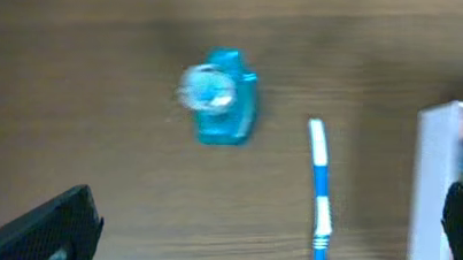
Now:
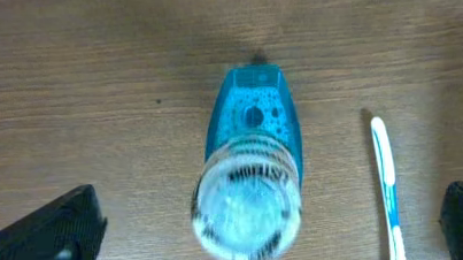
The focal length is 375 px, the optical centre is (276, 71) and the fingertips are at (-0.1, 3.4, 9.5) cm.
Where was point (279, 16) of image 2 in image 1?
[258, 50]
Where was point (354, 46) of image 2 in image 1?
[305, 73]
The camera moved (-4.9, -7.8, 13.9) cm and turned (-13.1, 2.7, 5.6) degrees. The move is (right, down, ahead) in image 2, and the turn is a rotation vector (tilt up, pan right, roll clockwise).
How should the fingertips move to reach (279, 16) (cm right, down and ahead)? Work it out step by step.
Match in image 1: (258, 50)
Lens distortion: small
Corrected for the turn = (258, 50) rotated by (13.1, -2.7, -5.6) degrees = (233, -36)
Disparity in y = -36 - 16 = -52 px
Pixels from centre = -36 - 71 = -107 px
Depth = (focal length * move down - pixels from centre * move ahead) / disparity = (375 * (-7.8) - (-107) * 13.9) / (-52) = (-2925 - (-1487.3)) / (-52) = -1437.7 / (-52) = 27.6 cm
Right of the camera = (x - centre x) * depth / focal length = (279 - 276) * 27.6 / 375 = 0.2 cm
Down from the camera = (y - centre y) * depth / focal length = (16 - 71) * 27.6 / 375 = -4.0 cm
Offset = (right, down, depth) - fingertips = (0.2, -4.0, 27.6) - (-0.1, 3.4, 9.5) = (0.3, -7.4, 18.1) cm
If I closed now, would that point be between the fingertips? no
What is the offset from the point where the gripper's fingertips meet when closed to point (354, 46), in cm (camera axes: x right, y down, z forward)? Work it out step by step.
Match in image 1: (305, 73)
Lens distortion: small
Corrected for the turn = (305, 73) rotated by (13.1, -2.7, -5.6) degrees = (284, -16)
Disparity in x = 284 - 354 = -70 px
Pixels from centre = 284 - 276 = 8 px
Depth = (focal length * move right - pixels from centre * move ahead) / disparity = (375 * (-4.9) - 8 * 13.9) / (-70) = (-1837.5 - 111.2) / (-70) = -1948.7 / (-70) = 27.8 cm
Right of the camera = (x - centre x) * depth / focal length = (354 - 276) * 27.8 / 375 = 5.8 cm
Down from the camera = (y - centre y) * depth / focal length = (46 - 71) * 27.8 / 375 = -1.9 cm
Offset = (right, down, depth) - fingertips = (5.8, -1.9, 27.8) - (-0.1, 3.4, 9.5) = (5.9, -5.3, 18.3) cm
If I closed now, would that point be between the fingertips? no
